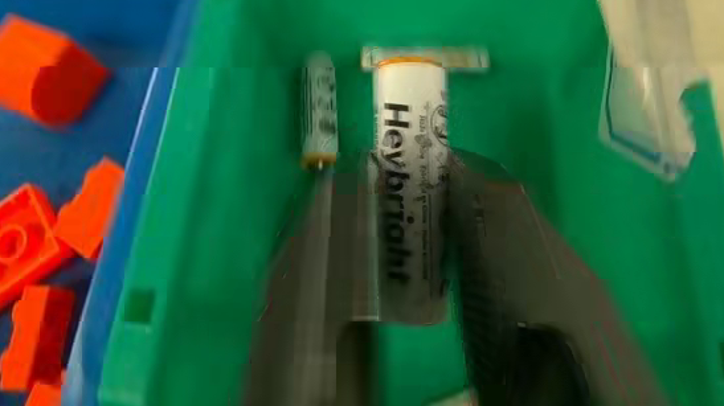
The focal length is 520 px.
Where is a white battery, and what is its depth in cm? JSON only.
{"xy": [410, 85], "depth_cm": 9.2}
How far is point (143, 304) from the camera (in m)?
0.106
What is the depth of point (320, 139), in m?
0.194
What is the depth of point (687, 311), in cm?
10.4
